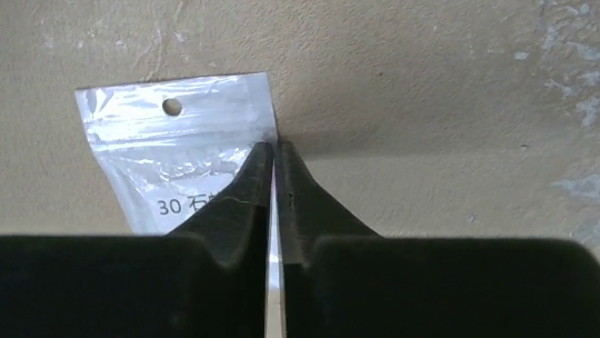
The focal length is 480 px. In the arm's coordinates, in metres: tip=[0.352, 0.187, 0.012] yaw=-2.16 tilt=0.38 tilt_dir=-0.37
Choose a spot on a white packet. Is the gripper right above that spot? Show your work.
White packet: at (173, 132)
Spot straight below the gripper: (274, 148)
Gap right in the image ≈ -0.031 m
Gap up in the image ≈ 0.005 m
Image right, in the arm's axes = (cos(yaw), sin(yaw)) = (cos(-2.16), sin(-2.16)) = (-0.556, -0.831)
Image up, in the arm's axes = (-sin(yaw), cos(yaw)) = (0.831, -0.556)
Move = gap right × image right + gap up × image up = -0.031 × (-0.556, -0.831) + 0.005 × (0.831, -0.556) = (0.021, 0.023) m
New position = tip + move = (0.352, 0.187) + (0.021, 0.023) = (0.373, 0.210) m
Length of the move = √(0.021² + 0.023²) = 0.031 m
Lined up (within 0.02 m)? 0.031 ≥ 0.02, so no
